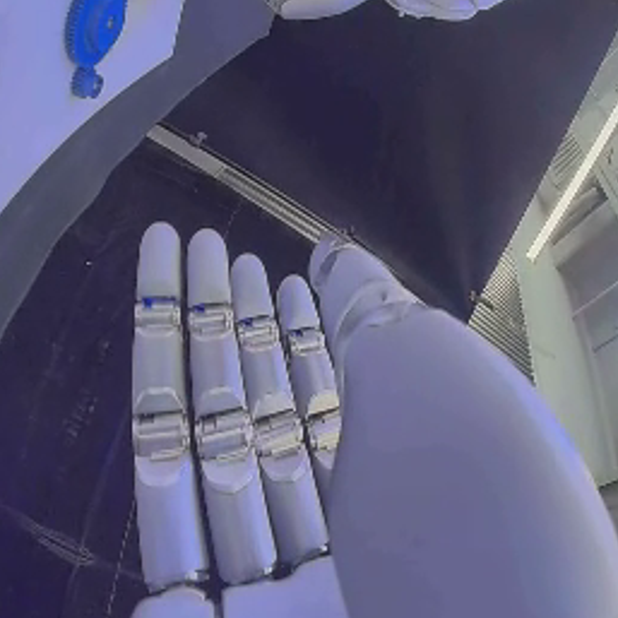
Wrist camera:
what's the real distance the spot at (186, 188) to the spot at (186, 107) 10.4 inches
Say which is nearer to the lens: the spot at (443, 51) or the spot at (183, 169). The spot at (443, 51)
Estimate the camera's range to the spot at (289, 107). 39.0 inches
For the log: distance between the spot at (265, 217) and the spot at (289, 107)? 11.6 inches
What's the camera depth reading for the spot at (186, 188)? 37.5 inches
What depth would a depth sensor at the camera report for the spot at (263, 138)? 41.6 inches
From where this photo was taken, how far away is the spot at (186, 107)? 40.0 inches
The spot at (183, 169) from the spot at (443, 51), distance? 32.3 inches
